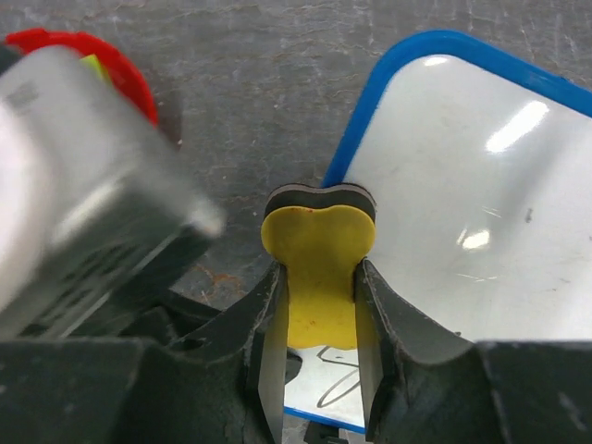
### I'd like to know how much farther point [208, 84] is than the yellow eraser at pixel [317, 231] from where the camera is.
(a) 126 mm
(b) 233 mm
a

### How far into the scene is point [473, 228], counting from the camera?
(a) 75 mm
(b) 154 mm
b

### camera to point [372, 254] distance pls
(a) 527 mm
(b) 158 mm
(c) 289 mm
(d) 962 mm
b

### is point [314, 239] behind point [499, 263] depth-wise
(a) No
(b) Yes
a

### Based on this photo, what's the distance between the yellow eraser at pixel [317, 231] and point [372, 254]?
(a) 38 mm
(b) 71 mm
a

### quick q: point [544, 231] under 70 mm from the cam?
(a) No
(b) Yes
a

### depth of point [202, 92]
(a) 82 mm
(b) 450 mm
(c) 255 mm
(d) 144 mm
c

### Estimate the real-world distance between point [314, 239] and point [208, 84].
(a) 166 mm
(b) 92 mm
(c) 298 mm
a

